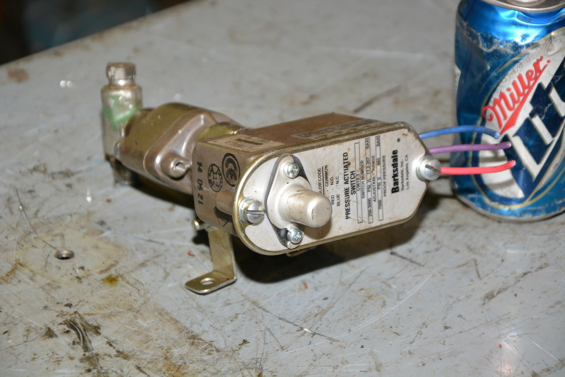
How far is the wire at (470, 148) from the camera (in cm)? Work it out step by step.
Endpoints: (428, 150), (511, 145)
True span ≈ 3.8 cm
Span in pixels = sqrt((511 - 428)^2 + (150 - 145)^2) = 83 px
Focal length ≈ 2300 px
Distance = focal length * true span / span in pixels = 2300 * 3.8 / 83 = 105.3 cm
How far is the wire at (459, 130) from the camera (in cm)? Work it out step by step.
Endpoints: (419, 133), (500, 133)
True span ≈ 3.7 cm
Span in pixels = 500 - 419 = 81 px
Distance = focal length * true span / span in pixels = 2300 * 3.7 / 81 = 105.1 cm
